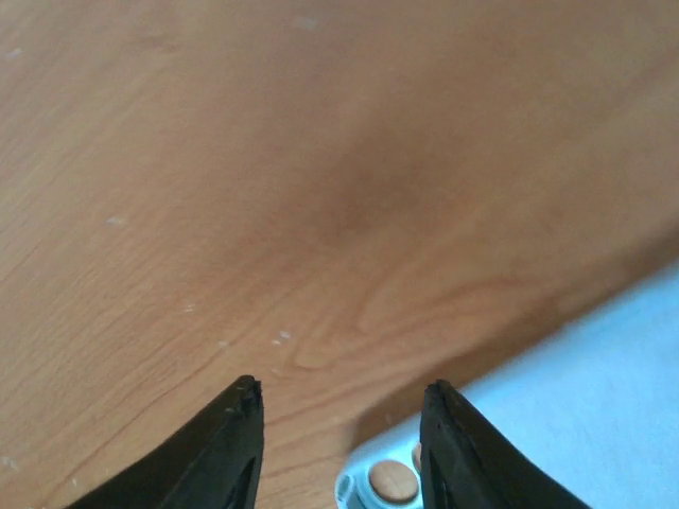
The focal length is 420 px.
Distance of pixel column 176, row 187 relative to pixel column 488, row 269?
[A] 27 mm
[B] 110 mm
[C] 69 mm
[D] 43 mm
[B] 110 mm
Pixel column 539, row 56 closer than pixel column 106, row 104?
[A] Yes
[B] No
[A] Yes
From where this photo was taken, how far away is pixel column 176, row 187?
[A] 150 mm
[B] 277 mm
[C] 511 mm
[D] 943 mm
[A] 150 mm
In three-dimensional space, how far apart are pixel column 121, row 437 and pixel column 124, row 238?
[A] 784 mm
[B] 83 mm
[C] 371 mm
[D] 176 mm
[B] 83 mm
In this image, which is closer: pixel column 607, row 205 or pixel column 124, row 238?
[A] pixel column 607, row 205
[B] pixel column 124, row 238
[A] pixel column 607, row 205
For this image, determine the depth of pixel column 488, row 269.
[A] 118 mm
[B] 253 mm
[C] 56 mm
[A] 118 mm
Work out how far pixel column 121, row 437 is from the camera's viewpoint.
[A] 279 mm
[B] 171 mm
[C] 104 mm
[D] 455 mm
[B] 171 mm
